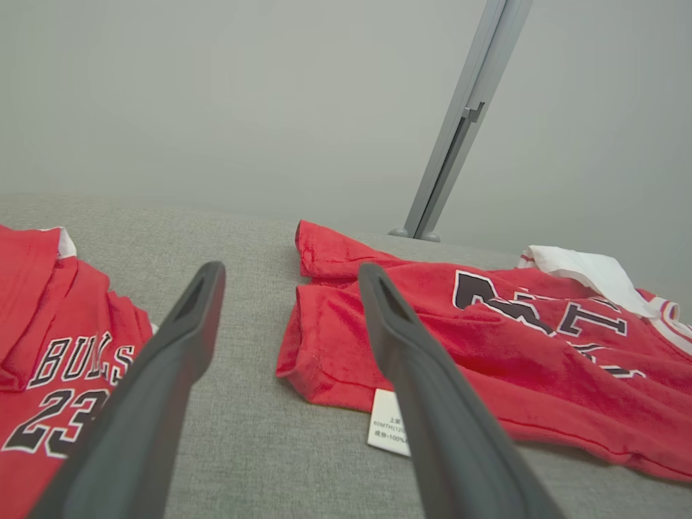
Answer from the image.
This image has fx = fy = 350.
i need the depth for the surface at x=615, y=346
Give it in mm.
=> 304 millimetres.
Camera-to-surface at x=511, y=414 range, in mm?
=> The depth is 211 millimetres.
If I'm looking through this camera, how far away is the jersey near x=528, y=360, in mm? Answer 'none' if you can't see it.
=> Close to 238 millimetres.
